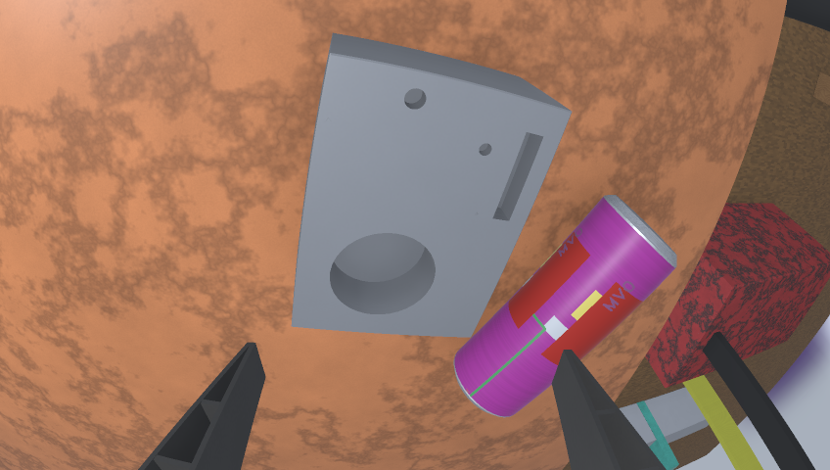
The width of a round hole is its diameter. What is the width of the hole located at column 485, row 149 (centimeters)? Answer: 0.4
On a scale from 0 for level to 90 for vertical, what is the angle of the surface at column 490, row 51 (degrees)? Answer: 0
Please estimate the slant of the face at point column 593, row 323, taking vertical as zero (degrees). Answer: 72
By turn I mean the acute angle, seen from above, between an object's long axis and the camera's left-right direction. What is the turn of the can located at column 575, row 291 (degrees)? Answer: 55
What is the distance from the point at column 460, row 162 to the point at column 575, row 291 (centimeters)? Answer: 9.7
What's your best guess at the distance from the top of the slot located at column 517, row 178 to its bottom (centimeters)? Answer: 0.9
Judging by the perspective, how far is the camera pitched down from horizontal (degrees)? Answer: 54
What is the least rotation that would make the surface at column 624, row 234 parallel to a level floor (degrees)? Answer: 62
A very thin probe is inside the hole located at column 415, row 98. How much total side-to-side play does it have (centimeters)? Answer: 0.6
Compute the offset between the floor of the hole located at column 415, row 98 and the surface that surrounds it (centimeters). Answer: 0.6
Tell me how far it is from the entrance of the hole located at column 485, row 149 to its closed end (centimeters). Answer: 0.4
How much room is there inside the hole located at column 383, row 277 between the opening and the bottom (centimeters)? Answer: 2.0
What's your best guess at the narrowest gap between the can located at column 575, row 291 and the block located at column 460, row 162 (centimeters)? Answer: 3.1
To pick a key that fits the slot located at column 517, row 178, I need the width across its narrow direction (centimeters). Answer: 0.7
